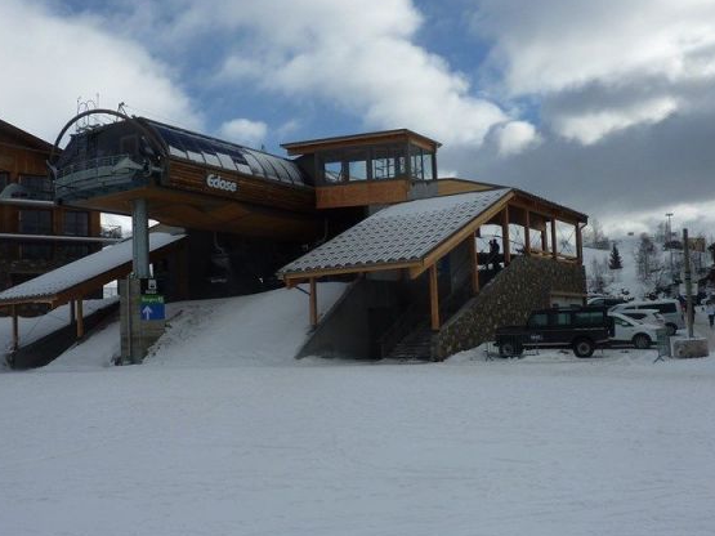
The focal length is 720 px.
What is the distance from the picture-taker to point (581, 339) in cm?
2193

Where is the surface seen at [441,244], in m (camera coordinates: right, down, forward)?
(2.55, -0.72, 21.92)

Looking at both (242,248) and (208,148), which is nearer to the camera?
(208,148)

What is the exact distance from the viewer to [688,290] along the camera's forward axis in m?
21.4

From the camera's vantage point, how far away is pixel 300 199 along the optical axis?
31.1 metres

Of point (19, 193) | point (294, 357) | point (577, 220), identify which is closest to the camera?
point (294, 357)

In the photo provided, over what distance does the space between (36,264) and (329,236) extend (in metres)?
23.0

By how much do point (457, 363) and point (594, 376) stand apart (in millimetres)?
5410

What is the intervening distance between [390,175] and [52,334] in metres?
16.0

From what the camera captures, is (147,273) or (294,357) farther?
(147,273)

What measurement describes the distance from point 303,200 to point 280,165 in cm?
176

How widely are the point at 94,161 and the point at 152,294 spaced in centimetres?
513

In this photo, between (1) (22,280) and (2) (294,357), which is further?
(1) (22,280)

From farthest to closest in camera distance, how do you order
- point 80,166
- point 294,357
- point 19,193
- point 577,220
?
point 19,193 > point 577,220 > point 80,166 > point 294,357

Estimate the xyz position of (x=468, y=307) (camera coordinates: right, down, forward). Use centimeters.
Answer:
(360, 128, 2334)

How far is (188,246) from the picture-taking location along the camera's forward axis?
109ft

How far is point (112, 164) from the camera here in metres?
25.6

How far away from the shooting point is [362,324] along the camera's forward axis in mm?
25005

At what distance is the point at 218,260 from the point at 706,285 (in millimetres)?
61782

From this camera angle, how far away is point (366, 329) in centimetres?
2512

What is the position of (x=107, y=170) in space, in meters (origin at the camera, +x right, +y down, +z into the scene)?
(-8.73, -3.39, 25.59)

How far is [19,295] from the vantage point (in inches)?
1186

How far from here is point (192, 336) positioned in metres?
26.2
